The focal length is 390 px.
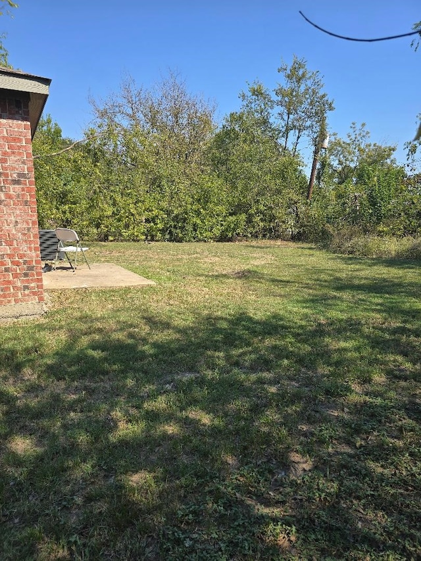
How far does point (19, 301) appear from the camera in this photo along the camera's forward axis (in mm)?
4727

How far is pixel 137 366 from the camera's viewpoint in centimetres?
351

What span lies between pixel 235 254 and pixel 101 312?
8011mm

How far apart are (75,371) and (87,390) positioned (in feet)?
1.24

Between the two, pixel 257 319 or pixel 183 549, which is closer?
pixel 183 549

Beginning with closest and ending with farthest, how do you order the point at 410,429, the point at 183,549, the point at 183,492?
the point at 183,549 → the point at 183,492 → the point at 410,429

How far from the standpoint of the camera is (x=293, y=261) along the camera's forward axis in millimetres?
11164

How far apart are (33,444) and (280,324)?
3249mm

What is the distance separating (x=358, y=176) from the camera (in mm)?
19344

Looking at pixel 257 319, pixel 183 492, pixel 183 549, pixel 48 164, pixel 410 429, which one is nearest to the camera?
pixel 183 549

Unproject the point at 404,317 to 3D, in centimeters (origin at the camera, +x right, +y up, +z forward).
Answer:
(270, -51, 541)

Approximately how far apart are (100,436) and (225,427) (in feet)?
2.62

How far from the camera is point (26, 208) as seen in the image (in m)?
4.53

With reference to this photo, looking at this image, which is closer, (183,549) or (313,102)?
(183,549)

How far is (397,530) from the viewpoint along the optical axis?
5.91 feet

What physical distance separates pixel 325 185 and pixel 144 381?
18607 millimetres

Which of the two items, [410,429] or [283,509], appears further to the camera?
[410,429]

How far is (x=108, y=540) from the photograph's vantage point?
1710mm

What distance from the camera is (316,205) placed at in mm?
18484

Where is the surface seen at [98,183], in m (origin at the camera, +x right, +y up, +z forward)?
(-4.24, 3.66, 14.71)

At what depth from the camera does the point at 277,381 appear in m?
3.32

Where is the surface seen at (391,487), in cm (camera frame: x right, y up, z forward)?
(97, -111, 208)

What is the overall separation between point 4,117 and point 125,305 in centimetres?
271
